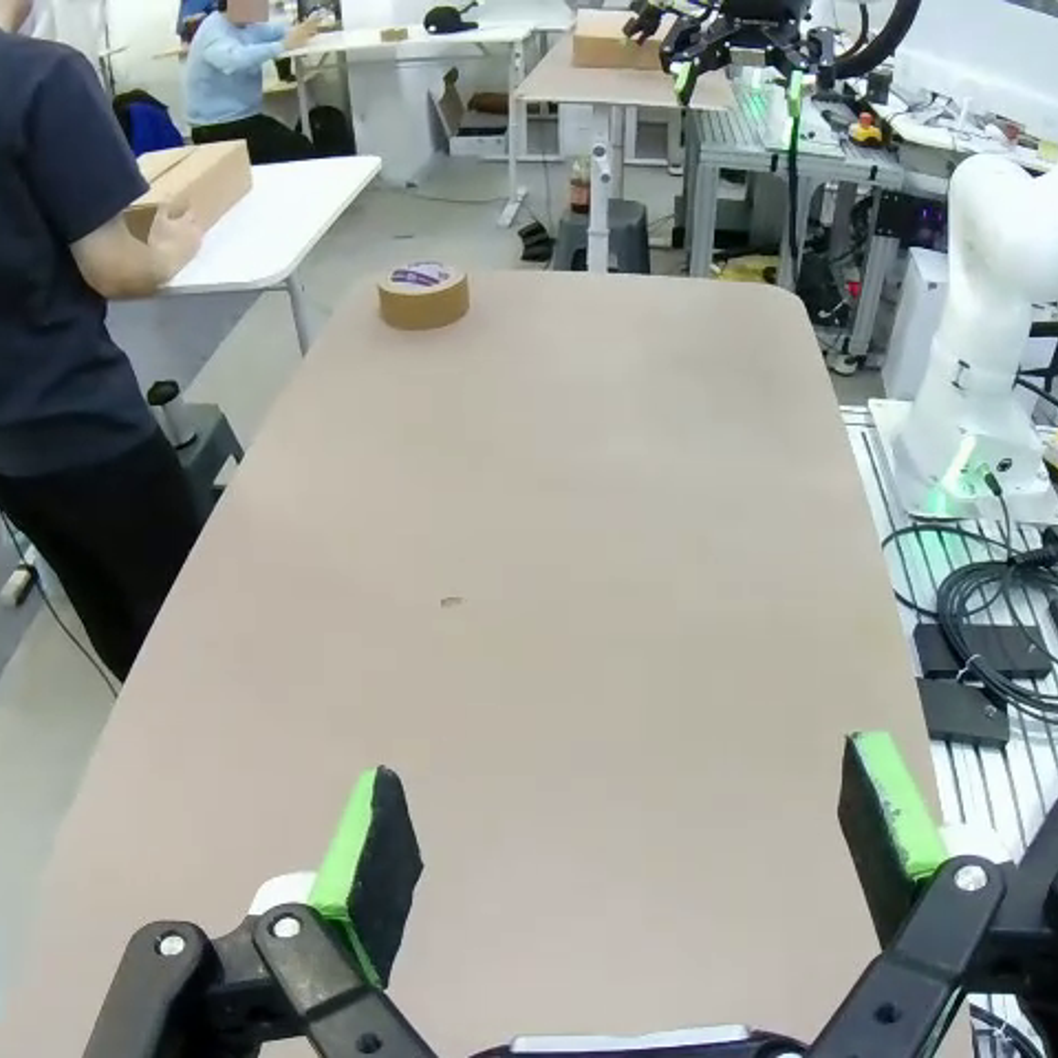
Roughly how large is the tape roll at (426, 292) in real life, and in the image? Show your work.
True size ≈ 10.5 cm
Edge pixels: (380, 296), (468, 296)
Size in the image = 468 - 380 = 88 px
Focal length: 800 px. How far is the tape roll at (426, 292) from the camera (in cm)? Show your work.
Depth = focal length × true size / size in the image = 800 × 10.5 / 88 = 95.5 cm
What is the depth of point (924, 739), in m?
0.515
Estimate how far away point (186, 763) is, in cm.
49.7
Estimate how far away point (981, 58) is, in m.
1.766
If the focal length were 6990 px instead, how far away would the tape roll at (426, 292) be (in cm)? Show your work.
Depth = focal length × true size / size in the image = 6990 × 10.5 / 88 = 834.0 cm
